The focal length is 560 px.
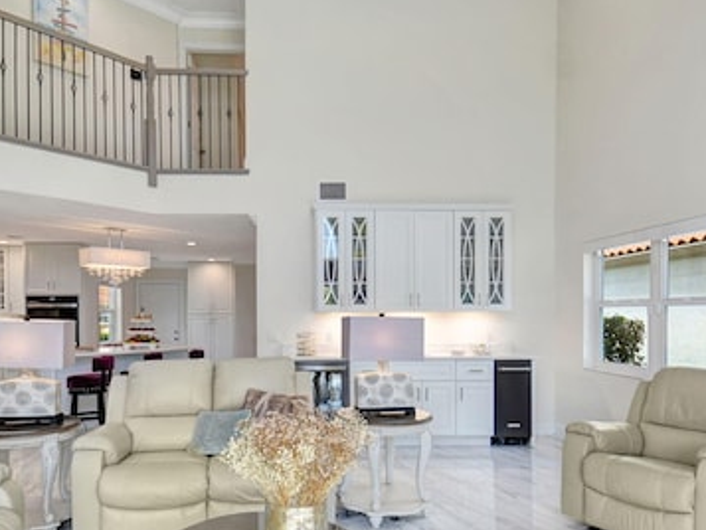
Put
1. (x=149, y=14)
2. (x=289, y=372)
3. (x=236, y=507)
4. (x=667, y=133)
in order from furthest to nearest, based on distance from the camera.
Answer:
(x=149, y=14), (x=667, y=133), (x=289, y=372), (x=236, y=507)

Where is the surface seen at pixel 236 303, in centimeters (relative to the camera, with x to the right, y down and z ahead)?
(-232, 79, 1084)

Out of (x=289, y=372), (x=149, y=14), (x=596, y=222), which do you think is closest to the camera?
(x=289, y=372)

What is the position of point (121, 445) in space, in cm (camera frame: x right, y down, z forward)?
(-140, 109, 319)

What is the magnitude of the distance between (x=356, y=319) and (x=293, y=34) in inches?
151

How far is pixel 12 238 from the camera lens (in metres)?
7.77

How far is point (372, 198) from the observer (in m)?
6.24

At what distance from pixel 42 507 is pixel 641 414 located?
161 inches

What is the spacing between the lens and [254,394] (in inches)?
140

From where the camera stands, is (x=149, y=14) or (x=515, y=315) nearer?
(x=515, y=315)

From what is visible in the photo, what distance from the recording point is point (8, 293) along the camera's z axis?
27.3 ft

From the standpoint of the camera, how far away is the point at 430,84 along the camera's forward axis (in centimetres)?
646

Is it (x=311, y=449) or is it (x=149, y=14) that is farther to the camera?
(x=149, y=14)

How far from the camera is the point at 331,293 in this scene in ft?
19.0

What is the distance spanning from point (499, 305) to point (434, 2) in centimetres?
340

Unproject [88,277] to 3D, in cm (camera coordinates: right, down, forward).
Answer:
(-420, 22, 857)

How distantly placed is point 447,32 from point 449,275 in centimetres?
271

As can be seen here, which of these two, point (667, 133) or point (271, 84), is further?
point (271, 84)

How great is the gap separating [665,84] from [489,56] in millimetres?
2113

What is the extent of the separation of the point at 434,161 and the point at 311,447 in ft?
17.2

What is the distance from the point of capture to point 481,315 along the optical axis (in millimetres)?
6245

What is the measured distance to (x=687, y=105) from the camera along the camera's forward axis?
4622 millimetres

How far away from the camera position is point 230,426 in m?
3.35
